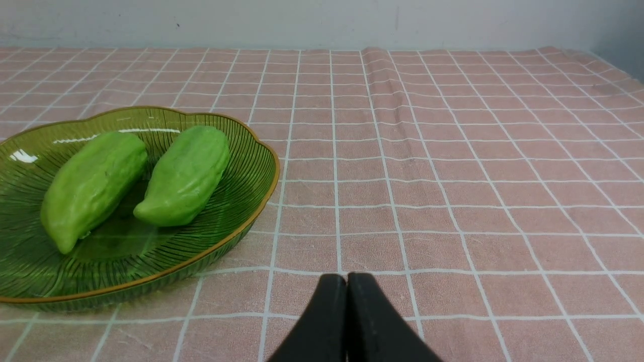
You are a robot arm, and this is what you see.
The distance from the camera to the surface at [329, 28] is 67.5 cm.
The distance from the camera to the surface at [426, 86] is 59.1 cm.
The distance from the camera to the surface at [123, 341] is 26.5 cm.
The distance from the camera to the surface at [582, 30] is 68.4 cm.
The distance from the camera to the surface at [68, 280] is 30.3 cm.
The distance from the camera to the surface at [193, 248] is 32.9 cm.
